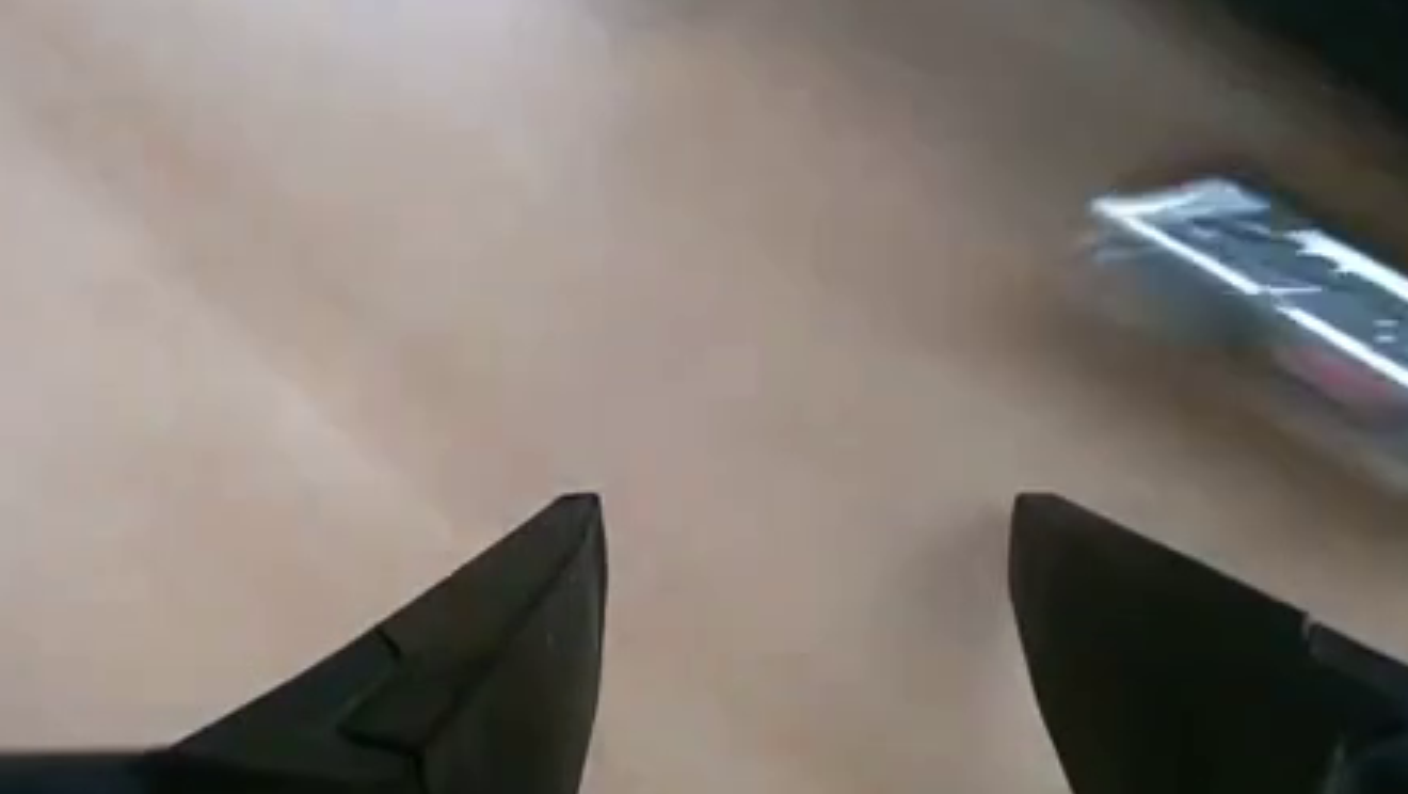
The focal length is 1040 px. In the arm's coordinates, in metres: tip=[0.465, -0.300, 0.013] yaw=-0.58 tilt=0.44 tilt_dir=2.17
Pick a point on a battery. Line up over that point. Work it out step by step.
Battery: at (1406, 379)
Spot straight below the gripper: (852, 508)
Offset right in the picture: about 0.049 m
Offset up in the picture: about 0.022 m
Picture right, in the arm's axes = (cos(yaw), sin(yaw)) = (cos(-0.58), sin(-0.58)) = (0.836, -0.548)
Picture up, in the arm's axes = (-sin(yaw), cos(yaw)) = (0.548, 0.836)
Move = offset right * picture right + offset up * picture up = 0.049 * (0.836, -0.548) + 0.022 * (0.548, 0.836) = (0.053, -0.008) m
Target = tip + move = (0.465, -0.300) + (0.053, -0.008) = (0.518, -0.308) m
Distance to move = sqrt(0.053^2 + (-0.008)^2) = 0.054 m
Lined up to begin with (within 0.02 m)? 0.054 >= 0.02, so no
